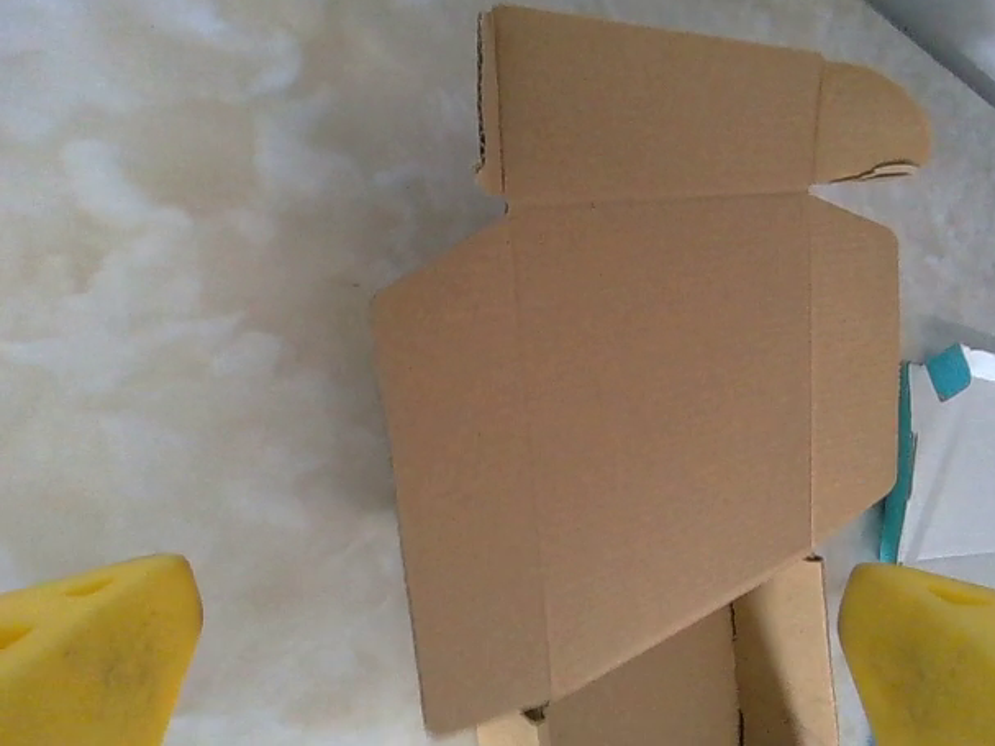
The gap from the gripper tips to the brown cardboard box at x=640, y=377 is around 12.1 cm.
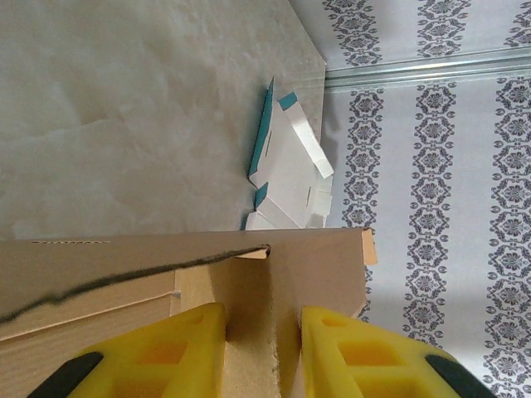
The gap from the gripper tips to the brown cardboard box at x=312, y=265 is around 3.1 cm.
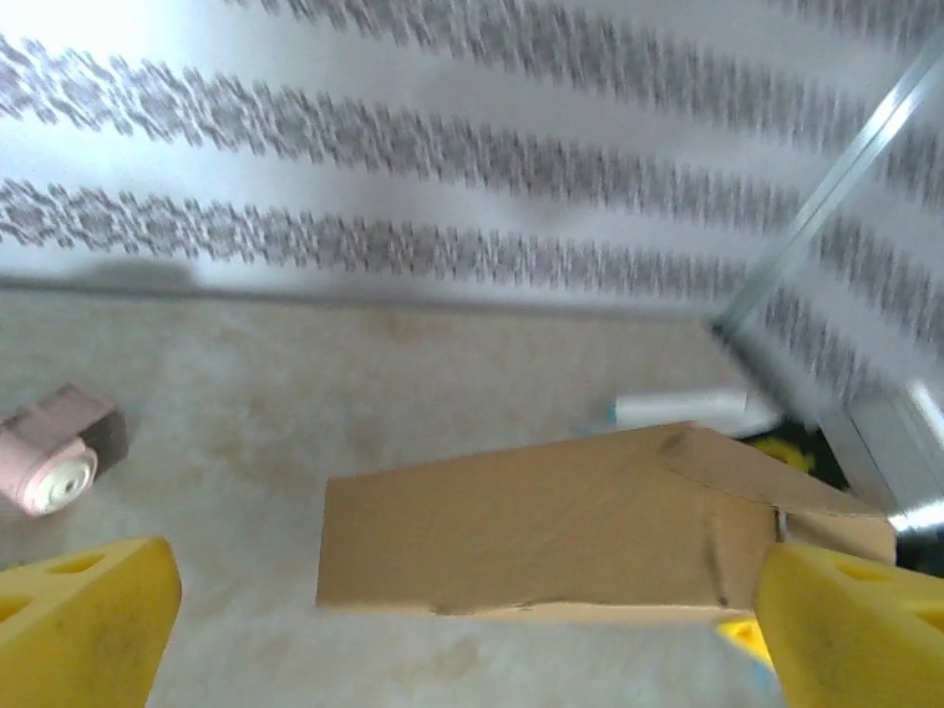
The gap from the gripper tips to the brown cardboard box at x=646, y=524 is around 8.5 cm.
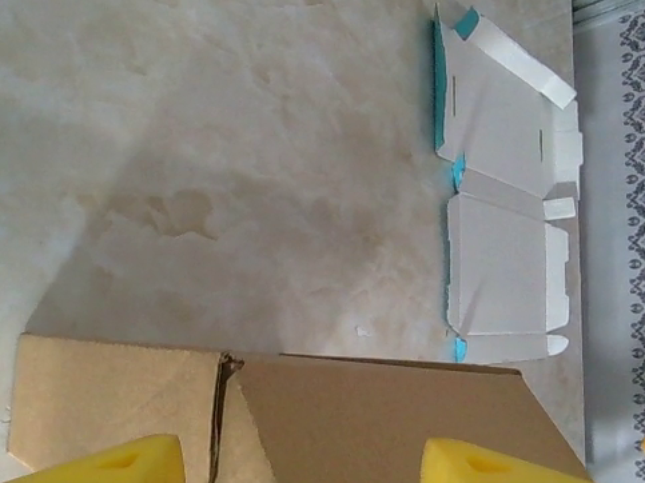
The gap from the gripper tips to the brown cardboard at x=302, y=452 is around 2.9 cm.
